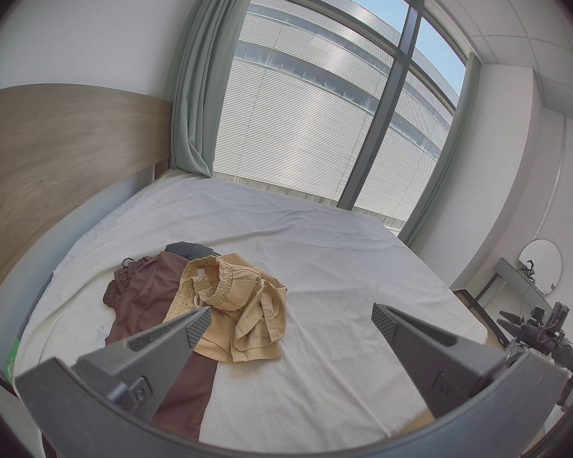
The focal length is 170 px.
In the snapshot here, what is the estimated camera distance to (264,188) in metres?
1.43

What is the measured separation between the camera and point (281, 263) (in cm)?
65.2

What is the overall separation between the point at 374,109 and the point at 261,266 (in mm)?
1676

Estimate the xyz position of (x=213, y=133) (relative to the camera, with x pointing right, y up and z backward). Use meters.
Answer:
(-0.500, 0.652, -1.029)

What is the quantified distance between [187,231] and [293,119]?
113.2 centimetres

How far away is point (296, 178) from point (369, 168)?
2.288 ft

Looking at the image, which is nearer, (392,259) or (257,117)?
(392,259)

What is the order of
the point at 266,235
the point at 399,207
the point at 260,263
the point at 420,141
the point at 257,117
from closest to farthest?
the point at 260,263 → the point at 266,235 → the point at 257,117 → the point at 420,141 → the point at 399,207

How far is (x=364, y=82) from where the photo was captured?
1.13 meters

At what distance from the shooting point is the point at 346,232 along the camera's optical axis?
1119 mm

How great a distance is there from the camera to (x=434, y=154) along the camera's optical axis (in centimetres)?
152.8

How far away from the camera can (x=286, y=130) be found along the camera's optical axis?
123.1 centimetres

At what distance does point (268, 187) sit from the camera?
1438mm

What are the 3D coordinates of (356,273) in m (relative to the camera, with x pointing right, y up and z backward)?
(0.317, -0.205, -0.739)

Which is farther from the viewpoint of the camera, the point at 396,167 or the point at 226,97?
the point at 396,167

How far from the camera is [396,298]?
653 mm

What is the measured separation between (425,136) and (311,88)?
53.29 inches

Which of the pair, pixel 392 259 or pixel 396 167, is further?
pixel 396 167

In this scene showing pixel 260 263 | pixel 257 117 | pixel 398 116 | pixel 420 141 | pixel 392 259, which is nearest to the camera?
pixel 260 263

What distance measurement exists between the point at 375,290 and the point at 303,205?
2.679ft

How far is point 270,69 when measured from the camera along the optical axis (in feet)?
3.14

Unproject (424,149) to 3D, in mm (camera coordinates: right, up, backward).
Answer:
(1518, 869, -1472)

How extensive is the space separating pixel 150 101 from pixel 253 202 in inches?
32.83
